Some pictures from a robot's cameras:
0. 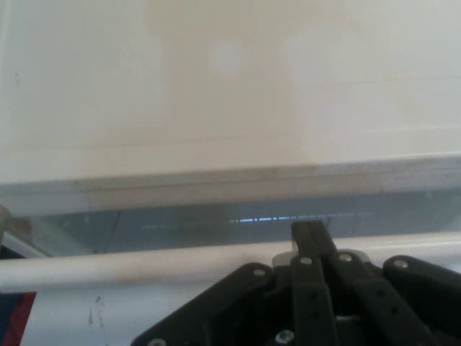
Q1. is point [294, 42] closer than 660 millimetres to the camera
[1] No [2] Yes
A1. 2

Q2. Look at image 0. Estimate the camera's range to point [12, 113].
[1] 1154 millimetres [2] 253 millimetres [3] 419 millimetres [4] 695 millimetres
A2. 2

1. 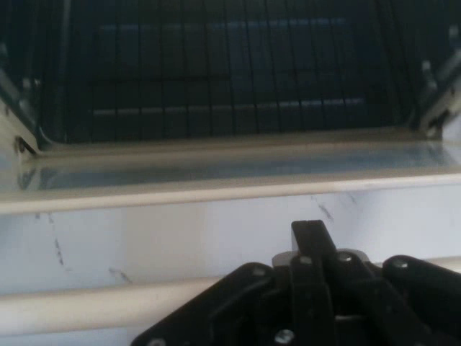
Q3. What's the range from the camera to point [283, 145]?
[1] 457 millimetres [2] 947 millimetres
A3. 1

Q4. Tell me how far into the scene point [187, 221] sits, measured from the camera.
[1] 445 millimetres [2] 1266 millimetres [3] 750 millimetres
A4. 1

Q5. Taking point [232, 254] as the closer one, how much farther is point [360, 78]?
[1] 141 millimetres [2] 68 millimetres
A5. 2

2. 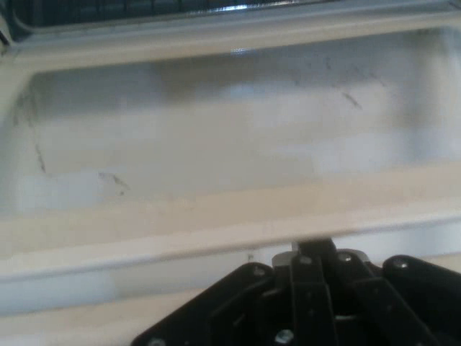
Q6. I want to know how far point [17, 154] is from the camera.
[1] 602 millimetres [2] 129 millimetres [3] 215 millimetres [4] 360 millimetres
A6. 4

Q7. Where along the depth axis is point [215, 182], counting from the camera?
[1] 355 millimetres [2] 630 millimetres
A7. 1

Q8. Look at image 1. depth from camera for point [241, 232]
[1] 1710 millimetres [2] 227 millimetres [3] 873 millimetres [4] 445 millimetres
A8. 4

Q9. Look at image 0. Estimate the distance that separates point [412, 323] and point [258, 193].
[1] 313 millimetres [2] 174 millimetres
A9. 2

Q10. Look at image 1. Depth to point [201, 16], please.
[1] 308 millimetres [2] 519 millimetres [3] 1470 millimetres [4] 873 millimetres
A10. 2

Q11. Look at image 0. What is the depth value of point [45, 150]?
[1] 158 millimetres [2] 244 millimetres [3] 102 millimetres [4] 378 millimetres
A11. 2

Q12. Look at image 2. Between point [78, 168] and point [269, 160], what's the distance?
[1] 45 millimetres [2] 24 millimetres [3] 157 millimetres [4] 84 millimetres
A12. 3

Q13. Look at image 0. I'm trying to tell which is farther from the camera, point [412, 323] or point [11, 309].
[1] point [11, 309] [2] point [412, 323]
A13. 1

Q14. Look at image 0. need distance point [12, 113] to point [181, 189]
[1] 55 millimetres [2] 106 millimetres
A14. 2

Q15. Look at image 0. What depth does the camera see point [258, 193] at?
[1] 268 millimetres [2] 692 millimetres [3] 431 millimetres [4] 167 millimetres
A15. 1

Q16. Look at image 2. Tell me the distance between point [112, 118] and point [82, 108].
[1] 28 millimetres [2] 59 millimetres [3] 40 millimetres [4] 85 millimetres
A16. 1

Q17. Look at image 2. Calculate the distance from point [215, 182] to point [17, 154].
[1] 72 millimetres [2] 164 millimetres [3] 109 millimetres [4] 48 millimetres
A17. 2

